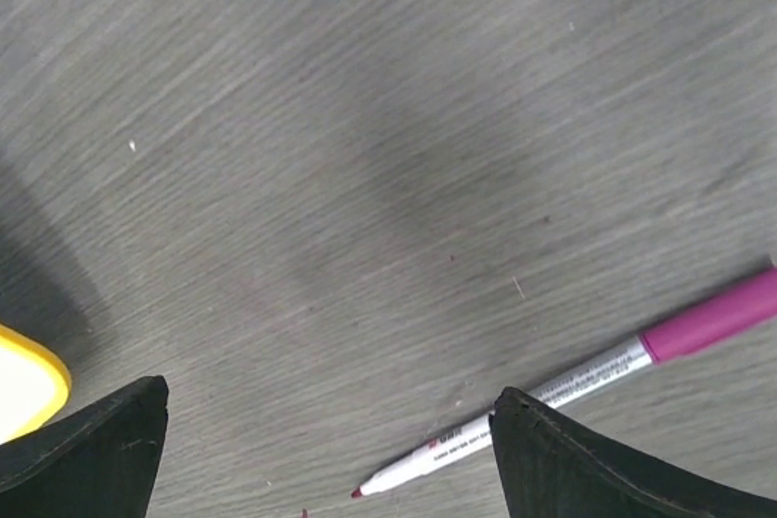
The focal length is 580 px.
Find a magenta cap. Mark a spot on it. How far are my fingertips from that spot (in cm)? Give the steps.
Where the fingertips would meet: pixel (326, 396), depth ≈ 14.9 cm
Magenta cap: pixel (760, 299), depth ≈ 16.6 cm
Forward = object depth − fingertip depth = 16.6 − 14.9 = 1.7 cm
Right of the fingertips ≈ 12.7 cm
Down from the fingertips ≈ -2.6 cm
Total distance = √(forward² + right² + down²) = √(1.7² + 12.7² + (-2.6)²) = 13.1 cm
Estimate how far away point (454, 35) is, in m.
0.179
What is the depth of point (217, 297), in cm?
23.9
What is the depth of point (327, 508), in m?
0.255
